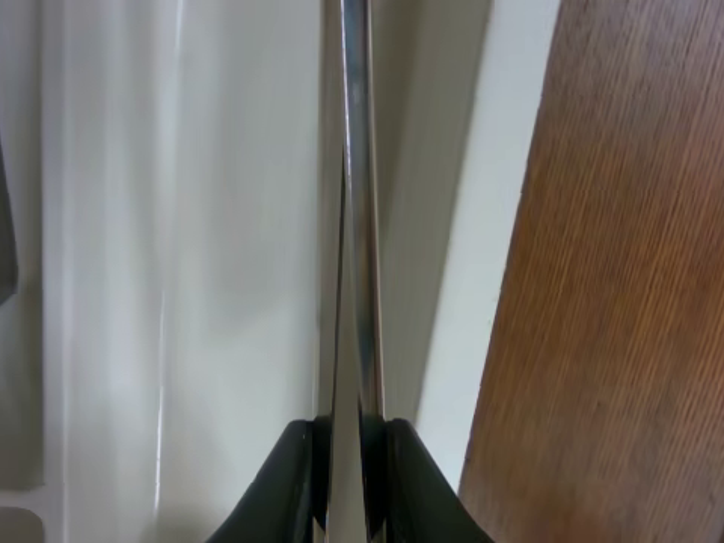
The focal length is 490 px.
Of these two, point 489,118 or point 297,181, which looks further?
point 297,181

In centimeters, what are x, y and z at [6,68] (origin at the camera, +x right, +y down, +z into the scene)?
(-10.9, -6.2, 14.7)

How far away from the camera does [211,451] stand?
0.184 meters

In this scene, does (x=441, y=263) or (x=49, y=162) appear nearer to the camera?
(x=441, y=263)

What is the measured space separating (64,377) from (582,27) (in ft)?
0.705

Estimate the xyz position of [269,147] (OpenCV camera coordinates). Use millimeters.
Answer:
(-30, -40, 158)

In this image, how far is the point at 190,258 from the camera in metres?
0.166

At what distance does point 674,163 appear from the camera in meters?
0.172

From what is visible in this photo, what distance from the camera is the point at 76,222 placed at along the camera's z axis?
6.30 inches

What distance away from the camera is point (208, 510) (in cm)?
19.0

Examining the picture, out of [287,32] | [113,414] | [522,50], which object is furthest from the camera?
[113,414]

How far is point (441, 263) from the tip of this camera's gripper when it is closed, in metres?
0.051

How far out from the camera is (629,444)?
19.8 centimetres

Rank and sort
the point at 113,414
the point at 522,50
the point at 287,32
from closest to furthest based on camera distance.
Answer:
the point at 522,50, the point at 287,32, the point at 113,414

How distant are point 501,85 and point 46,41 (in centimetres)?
13.5

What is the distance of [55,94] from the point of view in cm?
15.0

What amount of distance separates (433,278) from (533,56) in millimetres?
56

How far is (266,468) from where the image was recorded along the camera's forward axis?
0.073 m

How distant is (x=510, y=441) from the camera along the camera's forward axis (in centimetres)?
19.4

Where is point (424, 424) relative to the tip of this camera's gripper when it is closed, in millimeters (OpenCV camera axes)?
(19, 7, 36)

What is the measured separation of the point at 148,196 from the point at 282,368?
0.246ft

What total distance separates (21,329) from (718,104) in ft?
0.831

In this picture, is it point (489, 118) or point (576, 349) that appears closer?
point (489, 118)

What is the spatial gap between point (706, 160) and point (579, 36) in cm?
6.4

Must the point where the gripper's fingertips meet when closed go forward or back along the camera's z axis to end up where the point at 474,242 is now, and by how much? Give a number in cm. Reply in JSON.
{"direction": "forward", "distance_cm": 2.5}

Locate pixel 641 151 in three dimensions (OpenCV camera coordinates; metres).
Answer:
(0.097, -0.042, 0.170)

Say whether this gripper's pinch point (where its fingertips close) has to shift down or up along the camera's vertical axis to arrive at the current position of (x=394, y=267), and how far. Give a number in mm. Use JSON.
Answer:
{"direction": "up", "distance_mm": 35}
